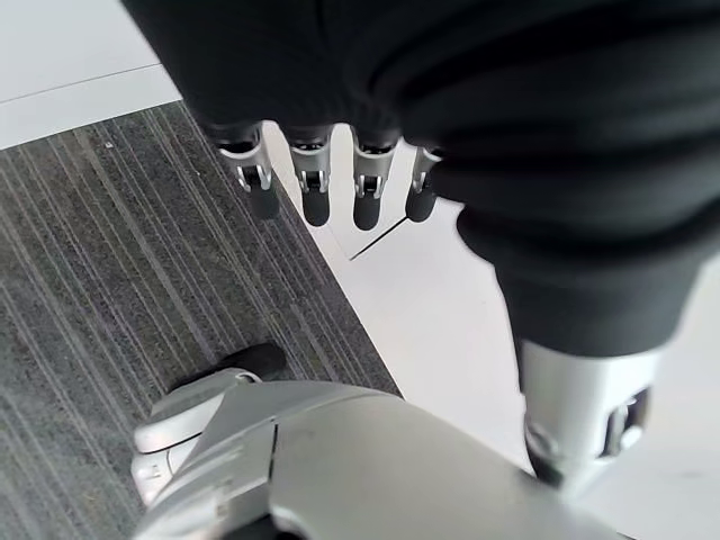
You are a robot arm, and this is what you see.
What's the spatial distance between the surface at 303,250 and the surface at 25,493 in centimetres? 54 cm
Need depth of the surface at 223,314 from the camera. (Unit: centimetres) 62 cm
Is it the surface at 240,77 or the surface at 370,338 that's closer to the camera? The surface at 240,77
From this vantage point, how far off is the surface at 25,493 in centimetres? 48 cm
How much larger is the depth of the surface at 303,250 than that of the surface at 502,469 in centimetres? 61 cm
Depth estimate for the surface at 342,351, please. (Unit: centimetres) 68 cm
